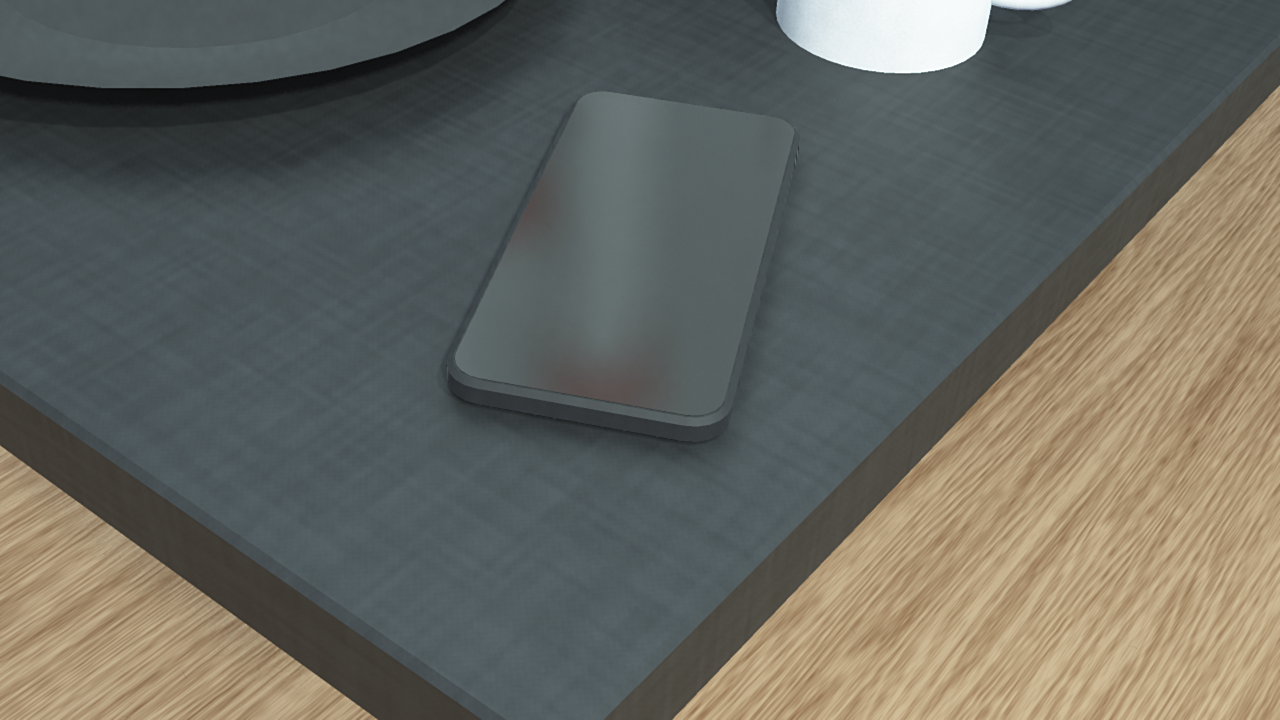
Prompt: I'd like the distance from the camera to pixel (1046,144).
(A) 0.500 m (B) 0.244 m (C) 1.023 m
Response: A

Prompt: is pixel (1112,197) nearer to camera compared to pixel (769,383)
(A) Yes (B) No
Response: B

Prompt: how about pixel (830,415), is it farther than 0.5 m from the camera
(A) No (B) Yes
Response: A

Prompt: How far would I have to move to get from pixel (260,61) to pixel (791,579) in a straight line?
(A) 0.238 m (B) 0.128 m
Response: A

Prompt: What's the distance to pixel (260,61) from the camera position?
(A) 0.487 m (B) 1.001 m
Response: A

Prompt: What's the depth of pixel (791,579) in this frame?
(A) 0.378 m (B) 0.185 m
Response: A

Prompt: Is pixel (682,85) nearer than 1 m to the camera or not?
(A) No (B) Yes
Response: B

